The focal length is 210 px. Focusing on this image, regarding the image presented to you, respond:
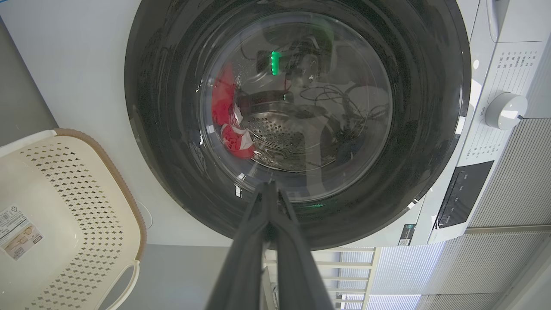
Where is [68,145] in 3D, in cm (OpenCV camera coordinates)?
(-33.7, -0.7, 33.2)

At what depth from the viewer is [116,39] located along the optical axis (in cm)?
28.9

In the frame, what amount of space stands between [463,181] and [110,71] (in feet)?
1.95

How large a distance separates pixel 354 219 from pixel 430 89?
0.743 feet

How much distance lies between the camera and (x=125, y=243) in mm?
394

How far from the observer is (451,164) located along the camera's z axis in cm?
32.5

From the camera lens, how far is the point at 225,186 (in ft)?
1.22

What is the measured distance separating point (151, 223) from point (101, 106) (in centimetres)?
28.9

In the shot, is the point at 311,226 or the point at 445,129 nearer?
the point at 445,129

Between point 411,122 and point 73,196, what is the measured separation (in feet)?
1.95

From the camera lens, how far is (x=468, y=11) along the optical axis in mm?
222

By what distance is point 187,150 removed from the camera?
1.103ft

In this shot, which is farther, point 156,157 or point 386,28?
point 156,157

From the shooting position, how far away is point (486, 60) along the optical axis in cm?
24.4

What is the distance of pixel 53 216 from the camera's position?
362 mm

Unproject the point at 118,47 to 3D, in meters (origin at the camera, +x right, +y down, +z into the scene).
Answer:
(-0.224, -0.148, 0.294)

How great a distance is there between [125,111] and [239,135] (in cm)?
19.3

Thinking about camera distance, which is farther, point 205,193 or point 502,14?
point 205,193

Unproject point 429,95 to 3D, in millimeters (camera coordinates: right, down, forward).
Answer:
(195, -68, 260)

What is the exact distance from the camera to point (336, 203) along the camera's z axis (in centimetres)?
36.2

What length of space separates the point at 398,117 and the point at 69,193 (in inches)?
22.99
